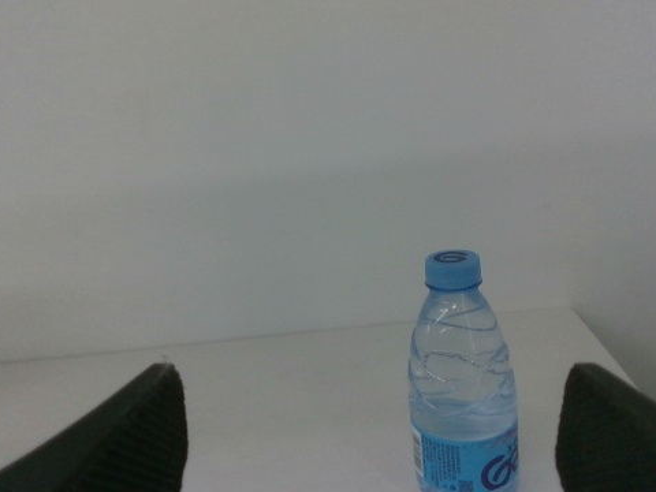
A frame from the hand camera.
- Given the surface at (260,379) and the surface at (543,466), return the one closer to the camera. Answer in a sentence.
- Between the surface at (260,379) and the surface at (543,466), the one that comes first in depth is the surface at (543,466).
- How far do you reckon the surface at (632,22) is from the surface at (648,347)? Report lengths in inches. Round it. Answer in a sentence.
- A string stretched from the surface at (632,22) to the surface at (648,347) would measure 13 inches.
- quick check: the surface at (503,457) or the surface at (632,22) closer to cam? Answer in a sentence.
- Between the surface at (503,457) and the surface at (632,22), the one closer to the camera is the surface at (503,457).
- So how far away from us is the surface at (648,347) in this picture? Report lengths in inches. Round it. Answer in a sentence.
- The estimated depth of the surface at (648,347) from the camera is 26 inches.
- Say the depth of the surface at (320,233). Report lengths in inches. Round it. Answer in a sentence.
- From the look of it, the surface at (320,233) is 25 inches from the camera.
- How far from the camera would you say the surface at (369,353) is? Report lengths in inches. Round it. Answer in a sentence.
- From the look of it, the surface at (369,353) is 24 inches from the camera.
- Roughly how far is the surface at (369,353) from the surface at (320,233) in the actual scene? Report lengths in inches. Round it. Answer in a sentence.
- distance from the surface at (369,353) to the surface at (320,233) is roughly 5 inches
